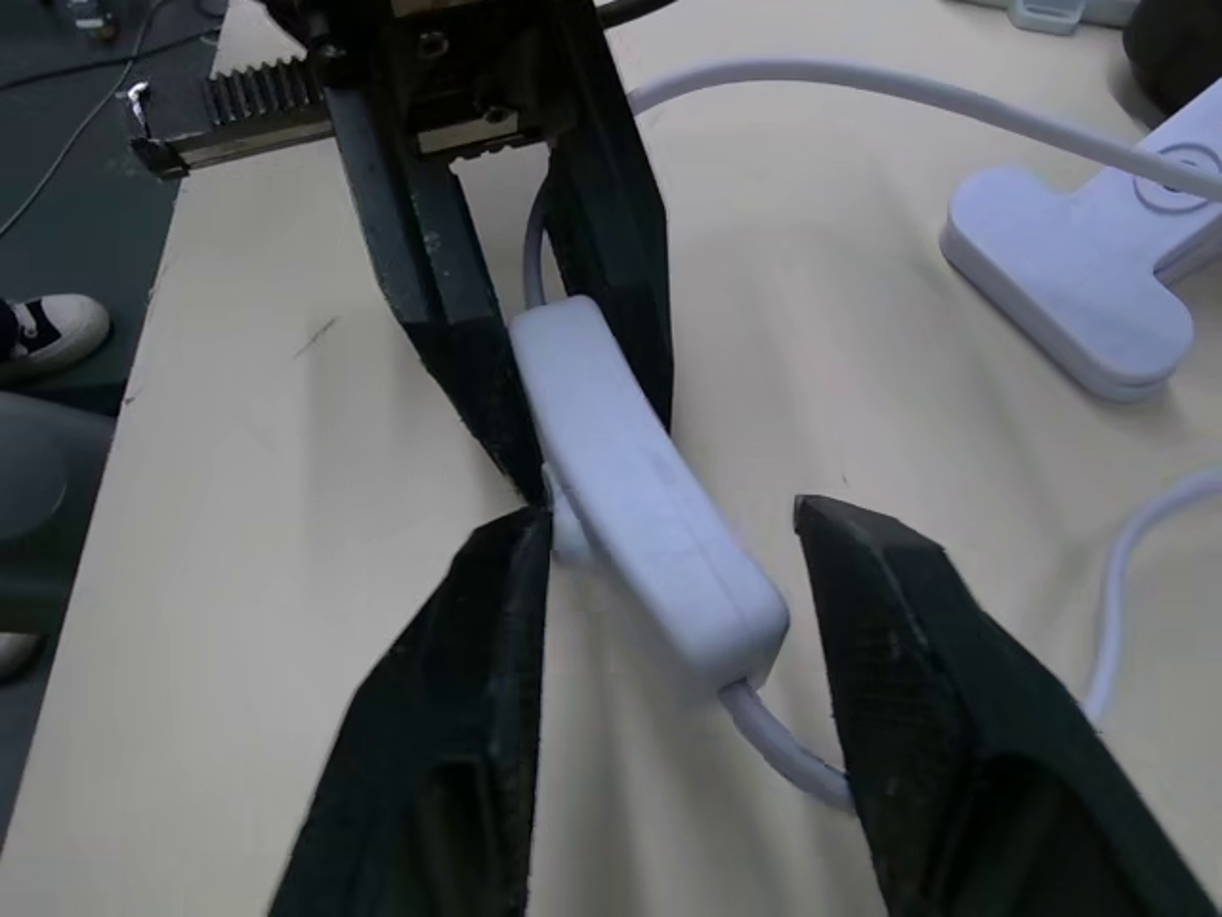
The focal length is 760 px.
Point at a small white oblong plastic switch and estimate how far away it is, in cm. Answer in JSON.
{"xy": [715, 616], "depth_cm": 8.4}
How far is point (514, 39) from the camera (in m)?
0.116
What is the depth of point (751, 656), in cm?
8.5
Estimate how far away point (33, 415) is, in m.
0.322
